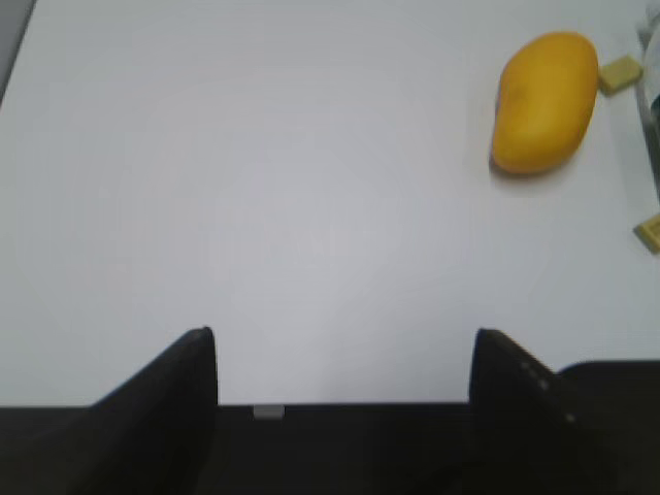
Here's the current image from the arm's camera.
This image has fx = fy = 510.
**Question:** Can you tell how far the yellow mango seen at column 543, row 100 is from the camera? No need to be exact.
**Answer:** About 33 cm

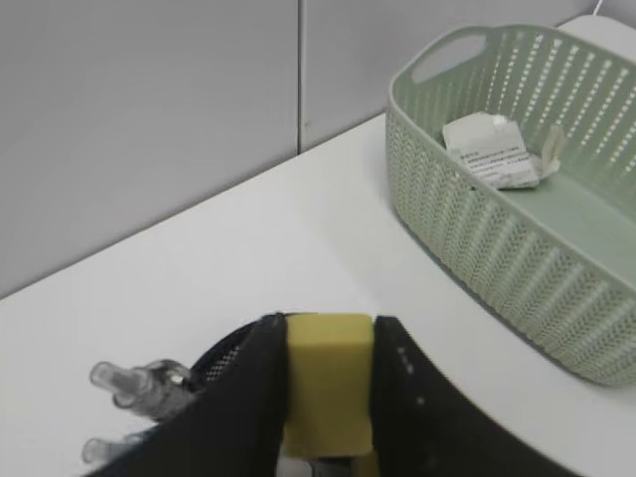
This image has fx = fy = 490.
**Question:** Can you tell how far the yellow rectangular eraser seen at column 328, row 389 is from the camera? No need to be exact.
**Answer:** About 11 cm

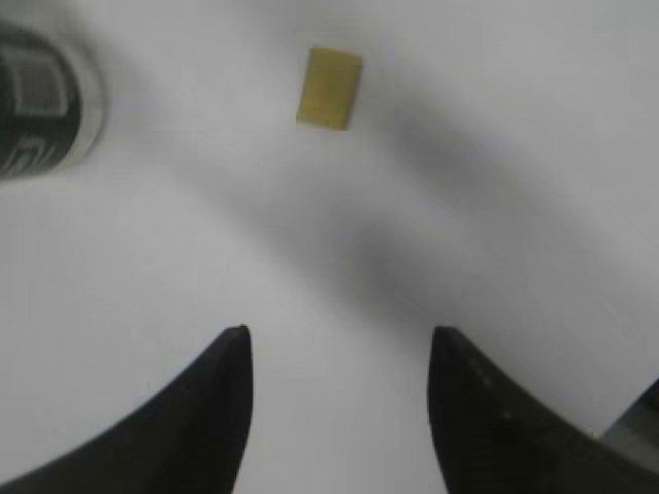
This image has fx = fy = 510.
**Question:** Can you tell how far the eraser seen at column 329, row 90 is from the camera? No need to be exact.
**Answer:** About 22 cm

